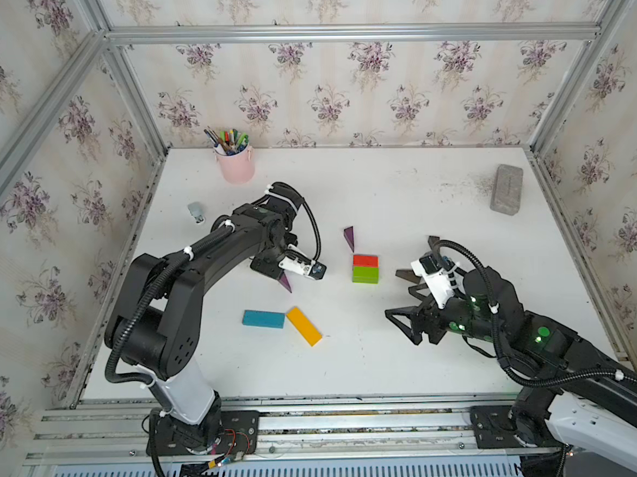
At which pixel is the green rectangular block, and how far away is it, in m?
(360, 274), 0.939 m
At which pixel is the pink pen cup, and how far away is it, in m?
(235, 168), 1.083 m
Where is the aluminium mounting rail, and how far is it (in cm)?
(401, 426), 76.1 cm
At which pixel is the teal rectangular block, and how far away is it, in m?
(276, 320), 0.885 m
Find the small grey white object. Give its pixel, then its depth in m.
(196, 209), 1.031 m
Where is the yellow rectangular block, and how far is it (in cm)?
(304, 327), 88.0 cm
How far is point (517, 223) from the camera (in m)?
1.058
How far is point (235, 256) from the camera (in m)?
0.580
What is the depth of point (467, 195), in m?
1.121
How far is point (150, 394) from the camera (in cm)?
52.3
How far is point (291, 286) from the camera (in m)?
0.930
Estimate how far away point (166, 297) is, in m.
0.509
